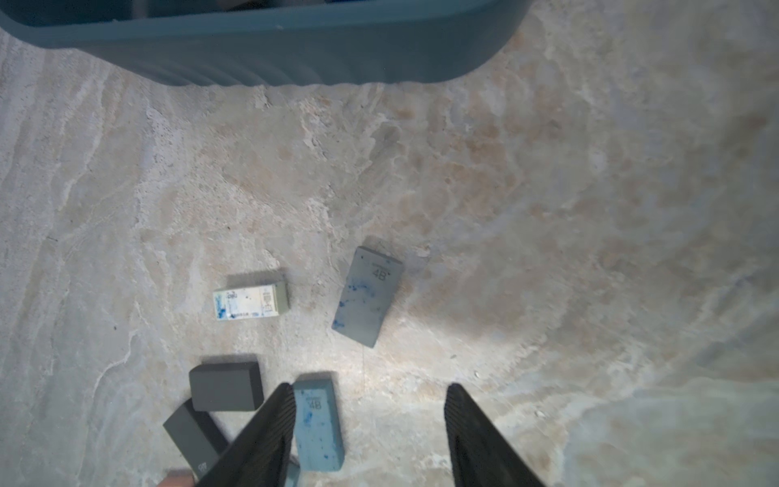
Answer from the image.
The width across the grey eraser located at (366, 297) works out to 1 inch.
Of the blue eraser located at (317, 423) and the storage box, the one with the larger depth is the blue eraser.
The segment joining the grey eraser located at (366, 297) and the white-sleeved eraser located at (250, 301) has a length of 3 inches.
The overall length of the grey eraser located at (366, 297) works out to 2 inches.
